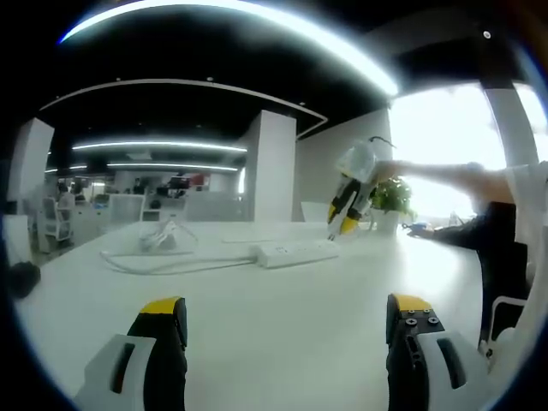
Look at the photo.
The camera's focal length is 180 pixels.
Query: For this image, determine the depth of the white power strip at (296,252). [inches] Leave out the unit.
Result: 14
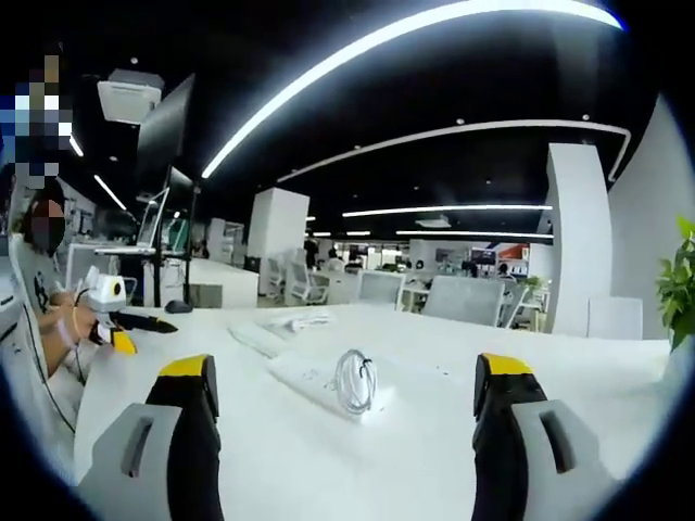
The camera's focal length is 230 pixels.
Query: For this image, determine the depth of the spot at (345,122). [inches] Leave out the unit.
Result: 103
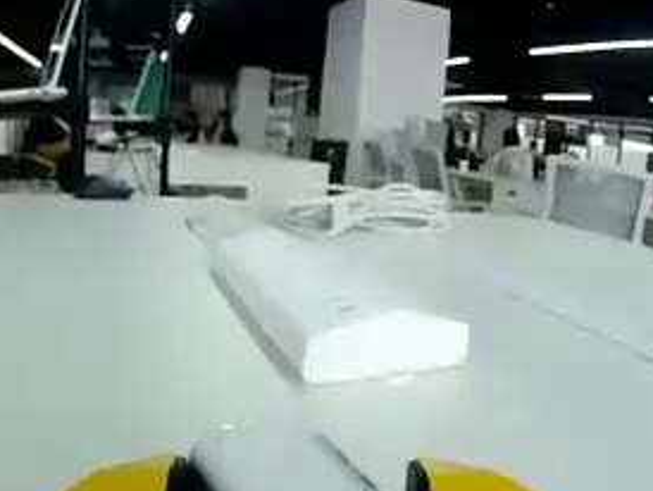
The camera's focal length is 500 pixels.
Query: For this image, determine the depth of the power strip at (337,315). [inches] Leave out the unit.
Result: 9
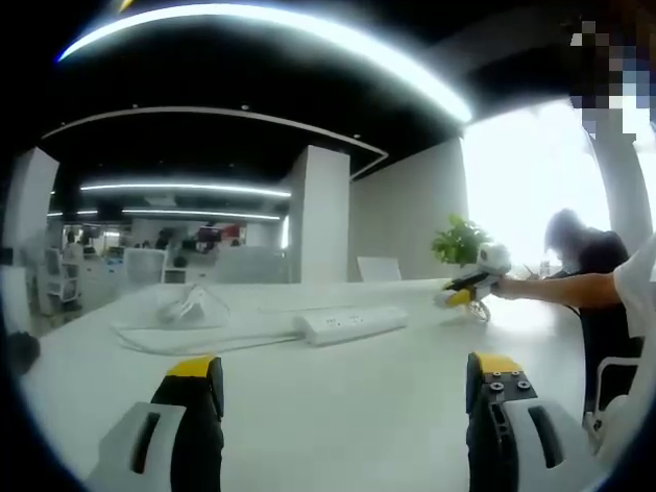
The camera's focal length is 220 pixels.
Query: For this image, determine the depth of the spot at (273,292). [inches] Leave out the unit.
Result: 26
